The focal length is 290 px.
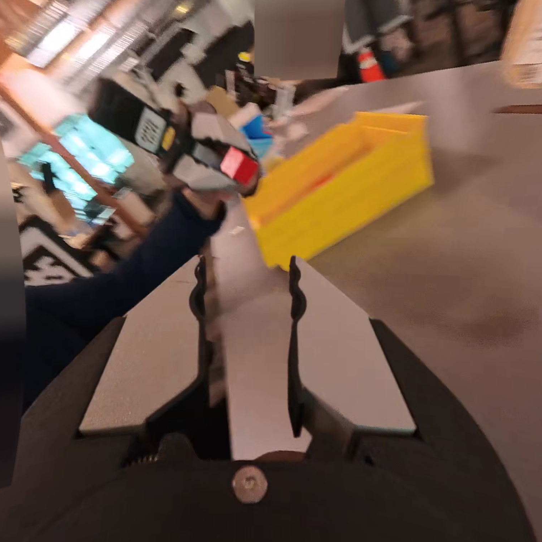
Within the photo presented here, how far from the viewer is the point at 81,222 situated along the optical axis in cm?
231.5

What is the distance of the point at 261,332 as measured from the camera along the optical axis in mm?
424

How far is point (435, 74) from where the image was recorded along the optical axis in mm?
832

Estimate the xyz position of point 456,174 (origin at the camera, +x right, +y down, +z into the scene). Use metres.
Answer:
(0.273, -0.142, 0.466)

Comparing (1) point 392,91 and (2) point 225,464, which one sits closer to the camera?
(2) point 225,464

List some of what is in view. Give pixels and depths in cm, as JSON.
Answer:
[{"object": "yellow box", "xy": [344, 187], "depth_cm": 44.6}, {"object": "dark sleeve", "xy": [128, 276], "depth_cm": 49.1}]

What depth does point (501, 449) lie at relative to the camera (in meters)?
0.206

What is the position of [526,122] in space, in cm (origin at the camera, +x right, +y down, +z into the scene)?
(37.1, -21.6, 47.1)

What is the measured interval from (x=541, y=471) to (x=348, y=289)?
242 mm

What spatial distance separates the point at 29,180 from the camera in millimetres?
4455

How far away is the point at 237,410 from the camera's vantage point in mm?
342

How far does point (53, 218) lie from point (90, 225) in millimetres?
532

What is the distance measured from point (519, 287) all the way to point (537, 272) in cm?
2.2

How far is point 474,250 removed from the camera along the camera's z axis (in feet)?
1.128

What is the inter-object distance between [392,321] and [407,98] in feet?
2.416

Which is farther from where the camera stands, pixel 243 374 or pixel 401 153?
pixel 401 153

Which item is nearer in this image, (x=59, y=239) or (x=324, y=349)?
(x=324, y=349)

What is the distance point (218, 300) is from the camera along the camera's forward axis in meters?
0.560
